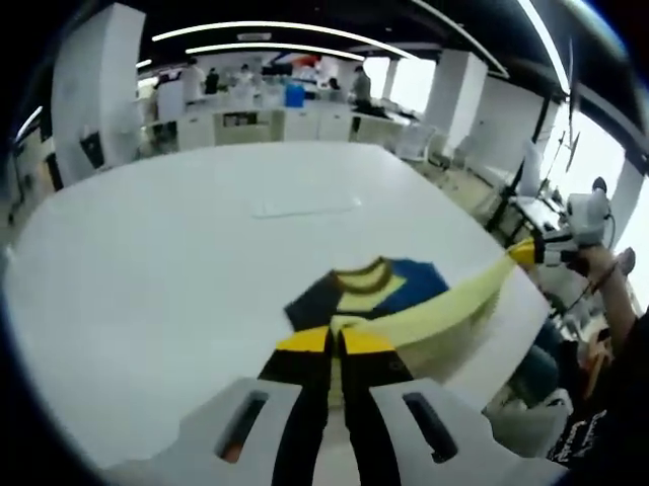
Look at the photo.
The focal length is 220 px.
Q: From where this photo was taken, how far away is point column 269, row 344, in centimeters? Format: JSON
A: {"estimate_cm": 28.3}
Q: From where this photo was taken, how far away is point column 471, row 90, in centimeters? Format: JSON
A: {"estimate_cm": 285.6}
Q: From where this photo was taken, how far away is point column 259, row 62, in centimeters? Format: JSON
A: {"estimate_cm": 430.3}
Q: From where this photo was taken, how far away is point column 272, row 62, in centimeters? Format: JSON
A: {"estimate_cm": 440.0}
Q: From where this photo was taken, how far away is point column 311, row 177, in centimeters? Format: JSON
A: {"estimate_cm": 70.4}
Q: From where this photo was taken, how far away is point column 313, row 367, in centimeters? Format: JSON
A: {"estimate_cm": 7.4}
